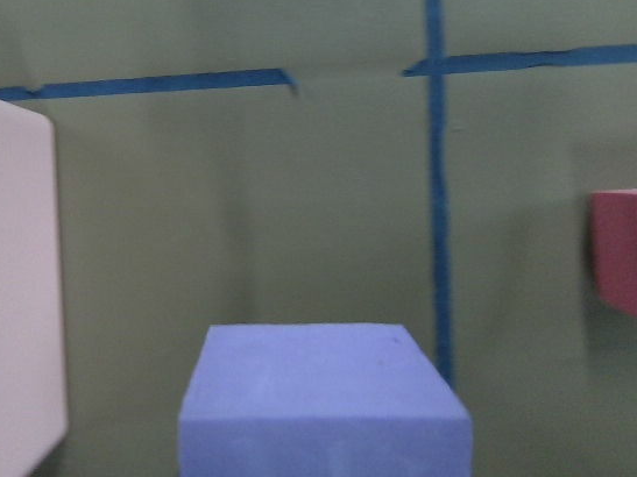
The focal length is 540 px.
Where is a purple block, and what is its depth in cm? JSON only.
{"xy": [323, 401], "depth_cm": 13.0}
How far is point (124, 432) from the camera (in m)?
0.365
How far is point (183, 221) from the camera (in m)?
0.352
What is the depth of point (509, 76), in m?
0.307
